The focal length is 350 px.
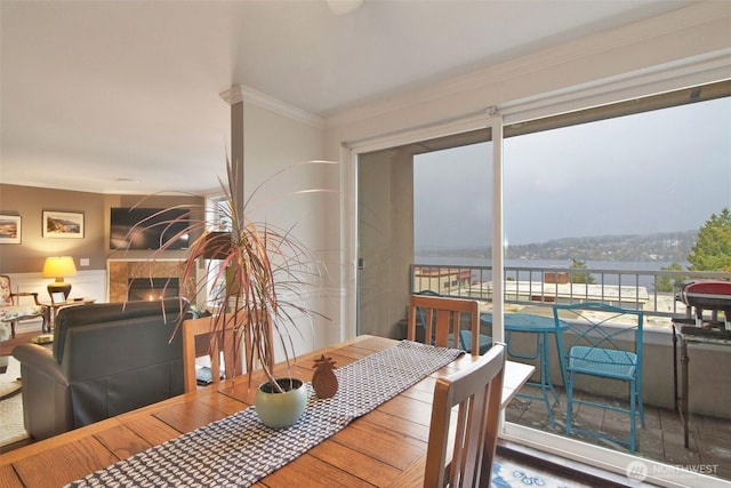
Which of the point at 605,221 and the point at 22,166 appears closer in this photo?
the point at 605,221

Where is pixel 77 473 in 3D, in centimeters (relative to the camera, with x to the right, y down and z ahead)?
(-68, 54, 83)

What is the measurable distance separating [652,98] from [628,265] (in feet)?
3.26

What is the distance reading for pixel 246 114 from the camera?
263cm

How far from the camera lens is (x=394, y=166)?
3.02m

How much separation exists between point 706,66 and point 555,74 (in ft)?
2.24

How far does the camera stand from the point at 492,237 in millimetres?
2408

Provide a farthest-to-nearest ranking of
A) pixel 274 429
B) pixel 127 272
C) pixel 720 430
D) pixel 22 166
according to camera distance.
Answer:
pixel 127 272 > pixel 22 166 > pixel 720 430 > pixel 274 429

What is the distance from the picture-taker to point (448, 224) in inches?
106

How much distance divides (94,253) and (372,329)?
6226mm

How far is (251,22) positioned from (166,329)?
1.86m

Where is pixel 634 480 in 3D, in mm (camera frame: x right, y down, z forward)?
(1479, 1300, 1945)

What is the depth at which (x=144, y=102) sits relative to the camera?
111 inches

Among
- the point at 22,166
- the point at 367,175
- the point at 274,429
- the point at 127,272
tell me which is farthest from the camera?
the point at 127,272

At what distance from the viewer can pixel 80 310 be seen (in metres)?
1.96

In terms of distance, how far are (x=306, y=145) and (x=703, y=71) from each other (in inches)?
103

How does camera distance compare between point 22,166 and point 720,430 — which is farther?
point 22,166

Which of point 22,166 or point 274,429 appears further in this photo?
point 22,166

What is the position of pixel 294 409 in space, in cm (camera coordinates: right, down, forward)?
(-21, 49, 105)

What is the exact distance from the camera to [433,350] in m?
1.79

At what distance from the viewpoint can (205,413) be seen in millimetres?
1152

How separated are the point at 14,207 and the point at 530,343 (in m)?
7.69

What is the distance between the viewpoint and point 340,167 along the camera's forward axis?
318cm
